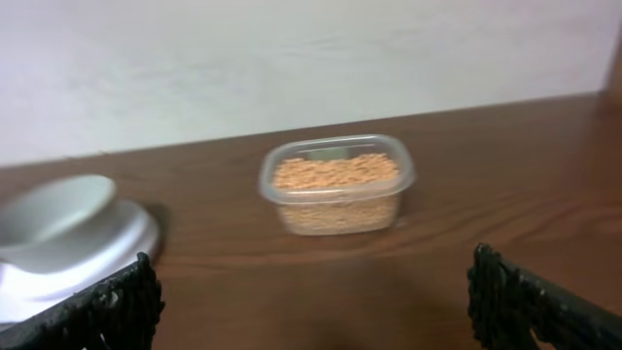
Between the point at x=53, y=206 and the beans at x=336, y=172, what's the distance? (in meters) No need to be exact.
about 0.33 m
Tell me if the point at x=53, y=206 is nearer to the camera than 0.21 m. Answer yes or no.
no
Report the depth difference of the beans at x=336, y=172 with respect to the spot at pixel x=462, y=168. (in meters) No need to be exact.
about -0.07 m
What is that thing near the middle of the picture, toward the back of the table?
A clear plastic container of small tan pieces
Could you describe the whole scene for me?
A dark wooden surface stands against a pale wall, with a clear tub of small tan pieces near the center. A pale bowl-like dish sits on a white base at the left, partly cut off by the frame. Two black, textured gripper fingers reach in from the bottom corners, and the picture is rather blurry.
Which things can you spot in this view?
Plastic tub with tan contents, pale bowl on a white base, dark wooden table, pale wall, black gripper fingers
